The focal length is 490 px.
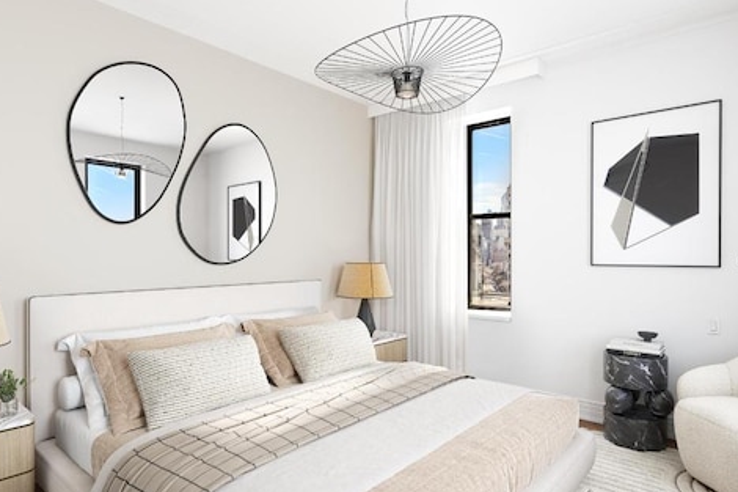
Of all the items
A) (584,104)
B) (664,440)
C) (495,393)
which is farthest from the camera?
(584,104)

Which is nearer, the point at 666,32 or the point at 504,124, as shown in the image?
the point at 666,32

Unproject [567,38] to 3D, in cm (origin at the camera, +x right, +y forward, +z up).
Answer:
(139, 346, 144)

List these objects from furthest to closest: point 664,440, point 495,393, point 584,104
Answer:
point 584,104, point 664,440, point 495,393

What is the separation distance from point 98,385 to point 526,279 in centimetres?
304

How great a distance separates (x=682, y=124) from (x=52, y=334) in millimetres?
4032

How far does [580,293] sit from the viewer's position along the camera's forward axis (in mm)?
3689

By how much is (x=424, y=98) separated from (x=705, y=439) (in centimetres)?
284

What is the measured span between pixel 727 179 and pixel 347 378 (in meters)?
2.68

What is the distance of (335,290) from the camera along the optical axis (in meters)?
4.42

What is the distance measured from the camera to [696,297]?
3201mm

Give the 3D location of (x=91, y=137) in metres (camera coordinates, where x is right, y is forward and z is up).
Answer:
(-1.60, 2.91, 0.62)

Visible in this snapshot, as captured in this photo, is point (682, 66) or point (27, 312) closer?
point (27, 312)

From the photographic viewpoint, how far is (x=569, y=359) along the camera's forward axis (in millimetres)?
3739

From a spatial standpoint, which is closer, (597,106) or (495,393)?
(495,393)

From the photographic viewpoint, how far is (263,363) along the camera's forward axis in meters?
3.02

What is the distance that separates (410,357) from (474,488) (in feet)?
9.11

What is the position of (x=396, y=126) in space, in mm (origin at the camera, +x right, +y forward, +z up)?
(260, 4612, 1102)

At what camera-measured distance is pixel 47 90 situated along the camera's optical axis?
9.00 ft

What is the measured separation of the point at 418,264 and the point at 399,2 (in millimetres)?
2181

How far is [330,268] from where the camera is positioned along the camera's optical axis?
437cm

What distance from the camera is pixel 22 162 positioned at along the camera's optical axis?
265 centimetres

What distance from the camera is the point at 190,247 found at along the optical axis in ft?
11.1
